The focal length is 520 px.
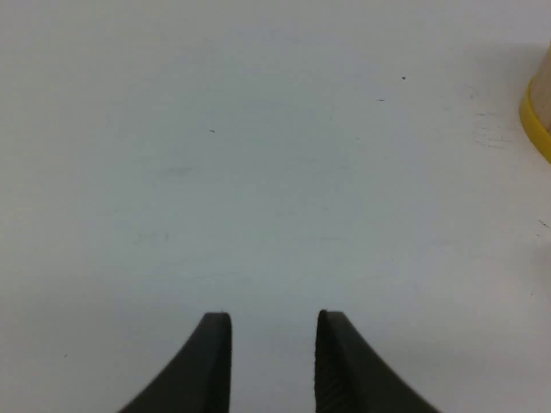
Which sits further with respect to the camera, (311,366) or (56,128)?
(56,128)

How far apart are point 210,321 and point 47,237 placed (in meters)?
0.200

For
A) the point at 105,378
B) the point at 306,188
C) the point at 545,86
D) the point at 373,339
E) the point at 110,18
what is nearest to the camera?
the point at 105,378

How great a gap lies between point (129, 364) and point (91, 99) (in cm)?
22.2

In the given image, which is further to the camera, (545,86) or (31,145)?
(545,86)

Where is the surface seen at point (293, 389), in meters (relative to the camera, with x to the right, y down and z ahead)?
(0.008, 0.080, 0.228)

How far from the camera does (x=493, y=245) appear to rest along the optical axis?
0.316 metres

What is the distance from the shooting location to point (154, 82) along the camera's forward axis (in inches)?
15.95

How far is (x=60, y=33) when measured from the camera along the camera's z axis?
44.2 centimetres

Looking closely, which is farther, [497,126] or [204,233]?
[497,126]

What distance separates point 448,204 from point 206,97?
193mm

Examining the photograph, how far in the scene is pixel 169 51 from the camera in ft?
1.461

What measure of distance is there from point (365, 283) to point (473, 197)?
0.118 metres

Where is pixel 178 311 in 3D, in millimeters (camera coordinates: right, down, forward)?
(-47, 51, 250)

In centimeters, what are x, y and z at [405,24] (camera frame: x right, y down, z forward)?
(13.6, -19.0, 55.3)

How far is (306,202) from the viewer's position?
0.323m

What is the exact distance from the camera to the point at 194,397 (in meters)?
0.079

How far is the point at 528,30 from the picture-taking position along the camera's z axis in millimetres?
584

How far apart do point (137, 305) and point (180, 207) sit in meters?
0.073

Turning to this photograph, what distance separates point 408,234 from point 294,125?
0.408 feet

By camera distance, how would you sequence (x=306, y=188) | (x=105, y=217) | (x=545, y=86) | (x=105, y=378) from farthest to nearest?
1. (x=545, y=86)
2. (x=306, y=188)
3. (x=105, y=217)
4. (x=105, y=378)

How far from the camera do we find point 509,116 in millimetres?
434

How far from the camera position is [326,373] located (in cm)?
10.2
